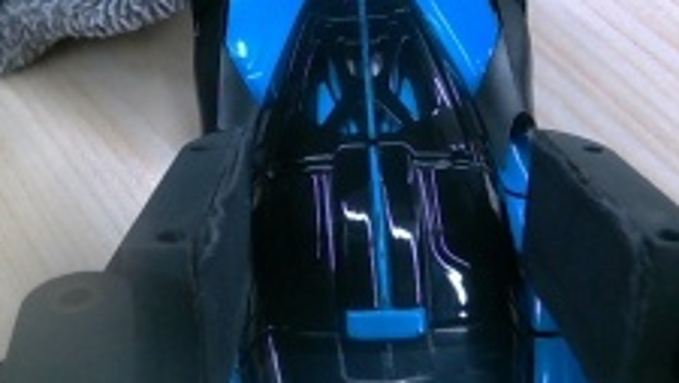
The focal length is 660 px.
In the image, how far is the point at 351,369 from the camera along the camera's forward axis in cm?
8.4

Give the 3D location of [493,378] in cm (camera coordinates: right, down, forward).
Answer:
(1.9, 2.4, 8.5)

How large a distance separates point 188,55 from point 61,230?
0.166ft

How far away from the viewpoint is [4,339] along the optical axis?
5.04 inches

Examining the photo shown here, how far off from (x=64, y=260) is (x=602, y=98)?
124 mm

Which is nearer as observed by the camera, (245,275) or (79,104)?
(245,275)

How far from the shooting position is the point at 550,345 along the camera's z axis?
0.290 feet

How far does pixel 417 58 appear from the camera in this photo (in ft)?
0.340

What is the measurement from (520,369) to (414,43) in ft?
0.171

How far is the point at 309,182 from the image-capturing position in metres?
0.092

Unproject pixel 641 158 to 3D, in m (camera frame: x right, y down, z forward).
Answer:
(0.066, -0.007, 0.145)

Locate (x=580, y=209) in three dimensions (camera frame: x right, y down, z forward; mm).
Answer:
(29, 2, 79)

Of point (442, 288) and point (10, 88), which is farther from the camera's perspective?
point (10, 88)

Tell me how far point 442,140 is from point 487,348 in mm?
29

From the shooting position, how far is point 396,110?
0.098 m

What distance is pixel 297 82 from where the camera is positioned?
104 mm

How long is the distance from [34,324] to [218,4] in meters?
0.073

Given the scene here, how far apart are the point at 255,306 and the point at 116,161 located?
72mm

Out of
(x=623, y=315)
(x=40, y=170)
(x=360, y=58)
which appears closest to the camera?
(x=623, y=315)

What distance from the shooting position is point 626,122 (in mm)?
149

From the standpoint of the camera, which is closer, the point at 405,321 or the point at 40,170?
the point at 405,321

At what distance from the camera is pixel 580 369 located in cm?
8.7

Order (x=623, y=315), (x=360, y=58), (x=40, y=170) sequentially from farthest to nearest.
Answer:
(x=40, y=170) → (x=360, y=58) → (x=623, y=315)
